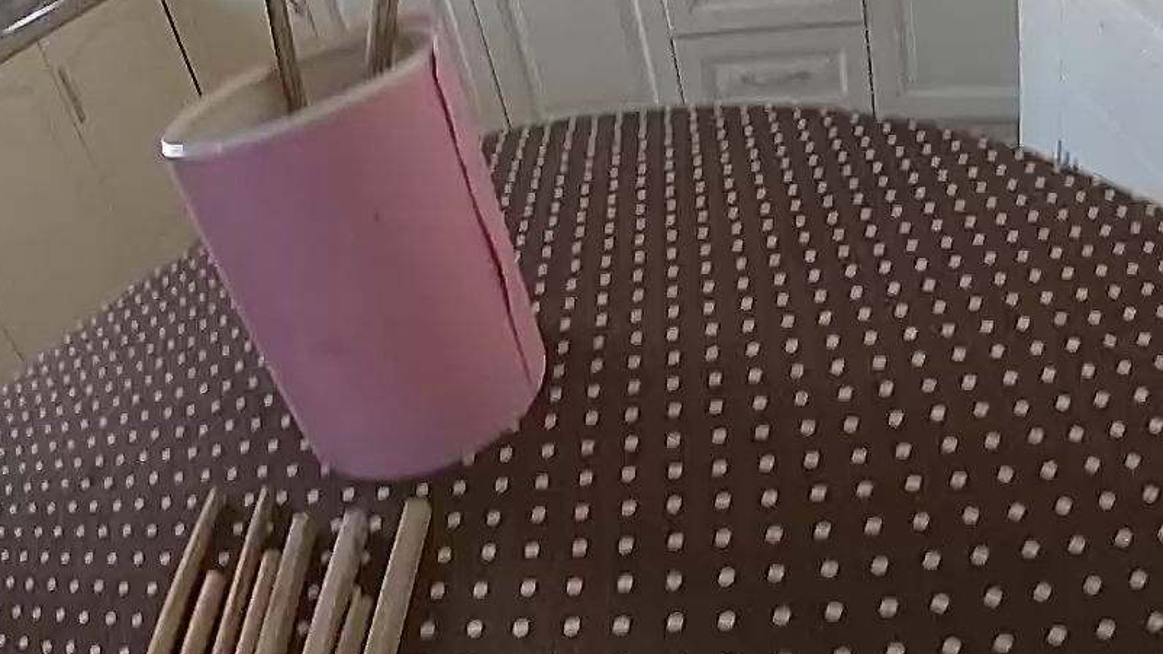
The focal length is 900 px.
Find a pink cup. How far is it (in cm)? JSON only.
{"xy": [353, 228], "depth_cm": 20.5}
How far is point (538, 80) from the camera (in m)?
1.86
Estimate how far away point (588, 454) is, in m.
0.25
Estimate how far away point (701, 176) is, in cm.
35.7
